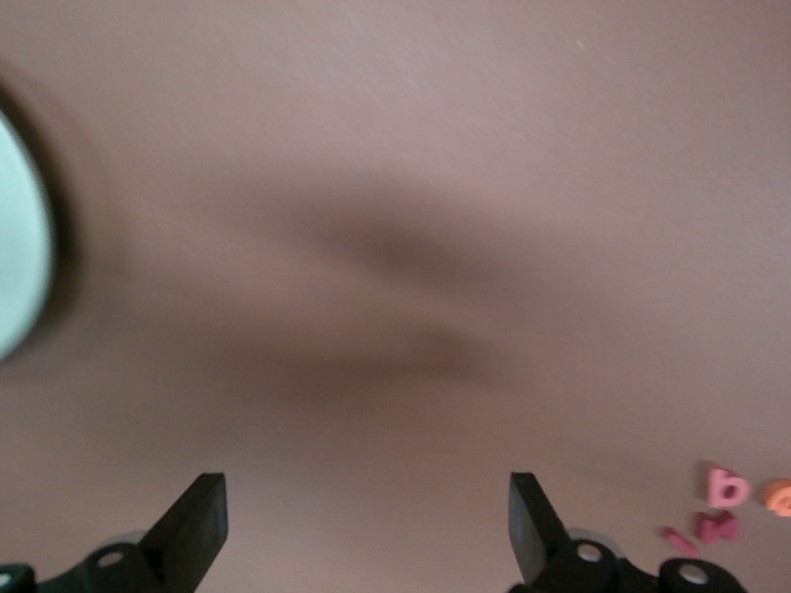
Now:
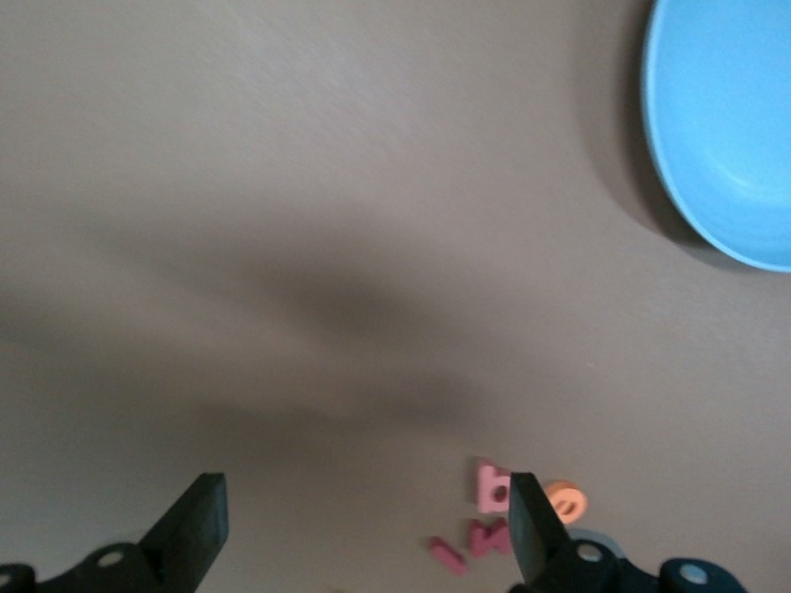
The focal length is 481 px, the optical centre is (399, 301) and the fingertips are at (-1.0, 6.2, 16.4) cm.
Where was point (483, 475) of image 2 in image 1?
[713, 476]
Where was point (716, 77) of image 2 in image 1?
out of view
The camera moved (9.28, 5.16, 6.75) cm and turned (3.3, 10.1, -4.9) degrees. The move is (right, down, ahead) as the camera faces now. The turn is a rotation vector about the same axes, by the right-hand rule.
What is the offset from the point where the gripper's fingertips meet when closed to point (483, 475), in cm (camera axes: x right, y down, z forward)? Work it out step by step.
In image 1: (713, 476)
Lens distortion: small
Corrected for the turn = (713, 476) rotated by (-3.3, -10.1, 4.9) degrees = (594, 512)
Disparity in x = 594 - 483 = 111 px
Pixels from centre = 594 - 399 = 195 px
Depth = (focal length * move right - pixels from centre * move ahead) / disparity = (481 * 9.28 - 195 * 6.75) / 111 = (4463.68 - 1316.25) / 111 = 3147.43 / 111 = 28.4 cm
Right of the camera = (x - centre x) * depth / focal length = (483 - 399) * 28.4 / 481 = 5.0 cm
Down from the camera = (y - centre y) * depth / focal length = (475 - 301) * 28.4 / 481 = 10.3 cm
Offset = (right, down, depth) - fingertips = (5.0, 10.3, 28.4) - (-1.0, 6.2, 16.4) = (6.0, 4.1, 12.0) cm
Would closing now pinch that exact spot? no
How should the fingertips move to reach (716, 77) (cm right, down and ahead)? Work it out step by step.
In image 1: out of view, so can't triangulate
Estimated depth ≈ 22.7 cm
Right of the camera ≈ 15.2 cm
Down from the camera ≈ -10.7 cm
Offset = (right, down, depth) - fingertips = (15.2, -10.7, 22.7) - (-1.0, 6.2, 16.4) = (16.2, -16.9, 6.3) cm
Would closing now pinch that exact spot? no
